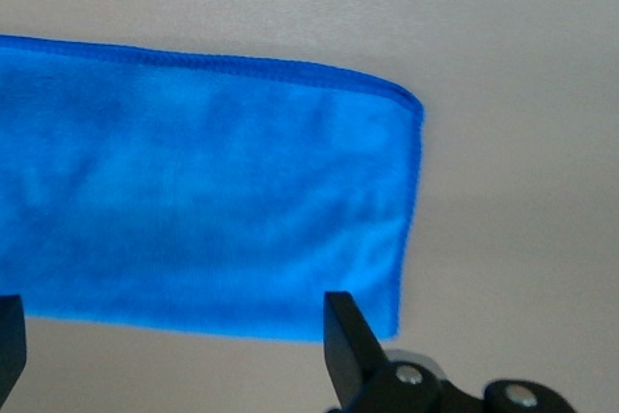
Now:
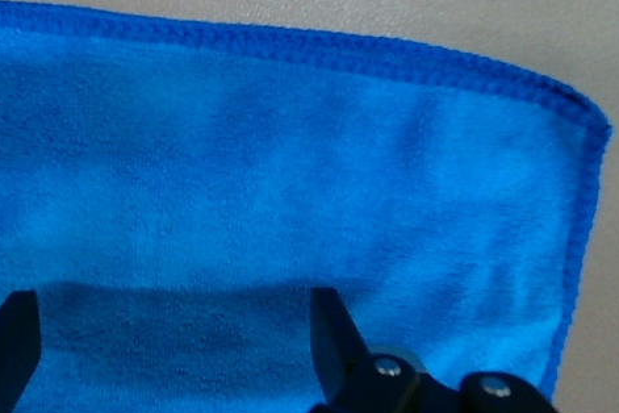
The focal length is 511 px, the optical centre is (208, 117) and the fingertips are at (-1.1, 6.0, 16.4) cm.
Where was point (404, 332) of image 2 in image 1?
[315, 229]
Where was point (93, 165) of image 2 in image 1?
[139, 135]
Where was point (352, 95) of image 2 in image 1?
[283, 94]
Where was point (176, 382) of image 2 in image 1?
[186, 258]
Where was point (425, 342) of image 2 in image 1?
[326, 233]
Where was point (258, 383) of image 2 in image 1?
[233, 259]
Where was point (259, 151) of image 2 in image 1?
[231, 126]
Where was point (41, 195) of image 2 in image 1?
[110, 152]
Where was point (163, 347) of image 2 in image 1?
[178, 239]
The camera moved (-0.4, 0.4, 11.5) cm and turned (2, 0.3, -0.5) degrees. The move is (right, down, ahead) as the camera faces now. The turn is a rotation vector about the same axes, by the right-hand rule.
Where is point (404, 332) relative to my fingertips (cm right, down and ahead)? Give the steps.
Same point in image 1: (315, 229)
Lens distortion: small
Without the rotation = (315, 229) rotated by (-2, -0.3, 0.5) degrees = (312, 249)
Parallax in x = 312 - 404 = -92 px
Pixels from centre = 312 - 208 = 104 px
Depth = (focal length · move right - pixels from centre · move ahead) / parallax = (511 · (-0.4) - 104 · 11.5) / (-92) = (-204.4 - 1196) / (-92) = -1400.4 / (-92) = 15.2 cm
Right of the camera = (x - centre x) · depth / focal length = (404 - 208) · 15.2 / 511 = 5.8 cm
Down from the camera = (y - centre y) · depth / focal length = (332 - 117) · 15.2 / 511 = 6.4 cm
Offset = (right, down, depth) - fingertips = (5.8, 6.4, 15.2) - (-1.1, 6.0, 16.4) = (6.9, 0.4, -1.2) cm
If I closed now, would that point be between the fingertips? no
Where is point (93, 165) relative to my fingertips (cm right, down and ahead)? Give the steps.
Same point in image 1: (139, 135)
Lens distortion: small
Without the rotation = (139, 135) rotated by (-2, -0.3, 0.5) degrees = (136, 152)
Parallax in x = 136 - 93 = 43 px
Pixels from centre = 136 - 208 = -72 px
Depth = (focal length · move right - pixels from centre · move ahead) / parallax = (511 · (-0.4) - (-72) · 11.5) / 43 = (-204.4 - (-828)) / 43 = 623.6 / 43 = 14.5 cm
Right of the camera = (x - centre x) · depth / focal length = (93 - 208) · 14.5 / 511 = -3.3 cm
Down from the camera = (y - centre y) · depth / focal length = (165 - 117) · 14.5 / 511 = 1.4 cm
Offset = (right, down, depth) - fingertips = (-3.3, 1.4, 14.5) - (-1.1, 6.0, 16.4) = (-2.2, -4.6, -1.9) cm
If I closed now, would that point be between the fingertips? no
